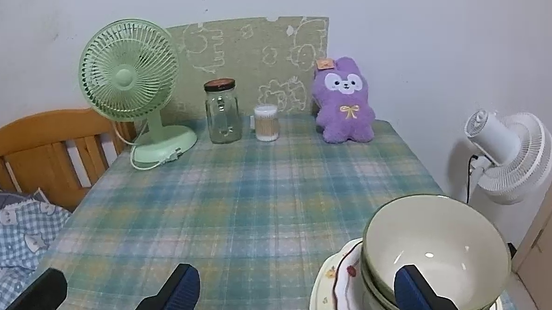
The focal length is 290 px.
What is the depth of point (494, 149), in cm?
63.0
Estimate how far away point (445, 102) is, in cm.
74.7
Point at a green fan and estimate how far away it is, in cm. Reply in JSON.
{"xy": [130, 82], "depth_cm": 44.3}
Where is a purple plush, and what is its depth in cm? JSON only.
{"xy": [344, 103], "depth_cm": 61.6}
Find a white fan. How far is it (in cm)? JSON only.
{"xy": [507, 157], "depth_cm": 62.4}
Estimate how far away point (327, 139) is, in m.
0.64
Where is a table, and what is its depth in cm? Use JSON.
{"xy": [228, 222], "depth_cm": 42.6}
